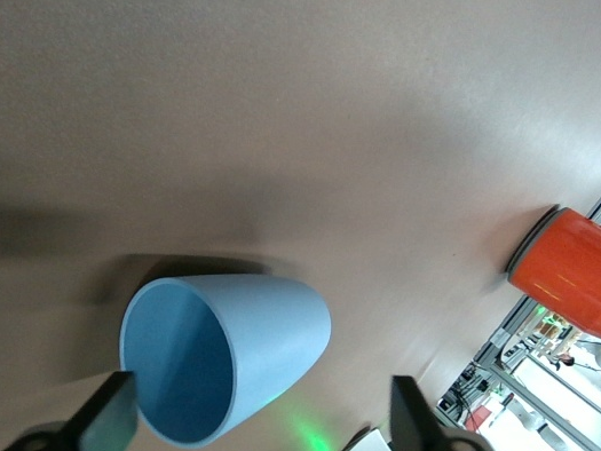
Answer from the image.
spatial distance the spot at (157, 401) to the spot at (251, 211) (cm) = 11.1
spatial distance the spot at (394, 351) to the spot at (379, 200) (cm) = 36.2
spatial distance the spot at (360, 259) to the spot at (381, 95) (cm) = 15.3
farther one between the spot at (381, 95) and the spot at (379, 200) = spot at (379, 200)
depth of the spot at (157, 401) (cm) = 22.7
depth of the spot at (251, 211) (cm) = 24.2
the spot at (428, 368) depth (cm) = 92.3
